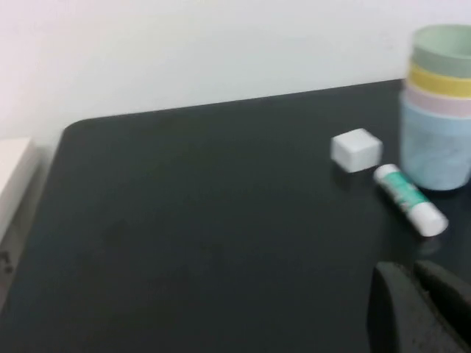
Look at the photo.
To fit around the glue stick at (429, 220), the fingers should spread two centimetres.
The range from the camera to the light blue cup at (436, 141) is forty centimetres.
Measured from the camera, the yellow cup at (450, 86) is thirty-six centimetres away.
